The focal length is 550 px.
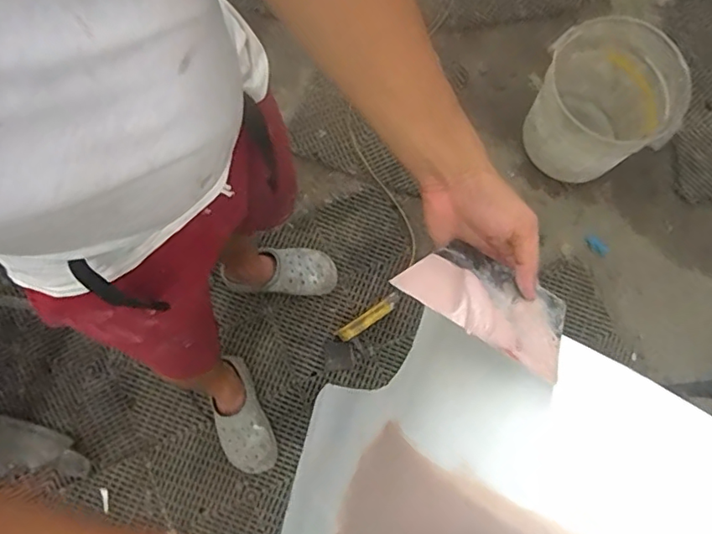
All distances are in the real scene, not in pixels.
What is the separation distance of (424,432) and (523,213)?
211 millimetres

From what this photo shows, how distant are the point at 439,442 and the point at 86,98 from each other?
364 mm

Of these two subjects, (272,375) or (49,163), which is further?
(272,375)

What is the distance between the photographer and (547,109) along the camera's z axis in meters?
1.296

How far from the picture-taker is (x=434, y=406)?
499 mm

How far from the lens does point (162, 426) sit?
1.338 meters

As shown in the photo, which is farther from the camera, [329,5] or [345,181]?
[345,181]

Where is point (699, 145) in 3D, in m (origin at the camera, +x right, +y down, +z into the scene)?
(0.953, -0.336, 1.514)

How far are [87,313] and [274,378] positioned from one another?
30.40 inches

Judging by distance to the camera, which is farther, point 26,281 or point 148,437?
point 148,437

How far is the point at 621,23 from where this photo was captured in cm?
127.7

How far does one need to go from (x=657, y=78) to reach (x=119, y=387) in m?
1.500

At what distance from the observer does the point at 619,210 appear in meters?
1.463

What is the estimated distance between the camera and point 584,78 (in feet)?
4.866

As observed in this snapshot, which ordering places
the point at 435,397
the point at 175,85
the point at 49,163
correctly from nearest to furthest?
the point at 49,163
the point at 175,85
the point at 435,397

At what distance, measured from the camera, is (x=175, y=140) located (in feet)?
1.311

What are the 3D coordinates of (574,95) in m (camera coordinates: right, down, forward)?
(0.613, -0.477, 1.536)

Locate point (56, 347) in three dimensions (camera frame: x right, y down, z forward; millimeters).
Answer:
(-753, 204, 1387)

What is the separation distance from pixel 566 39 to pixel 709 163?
1.959ft

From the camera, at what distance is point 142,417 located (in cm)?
134.2

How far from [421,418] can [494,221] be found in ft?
0.640

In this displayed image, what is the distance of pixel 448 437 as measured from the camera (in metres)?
0.457

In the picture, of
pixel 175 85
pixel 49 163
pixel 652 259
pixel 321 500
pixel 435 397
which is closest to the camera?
pixel 49 163
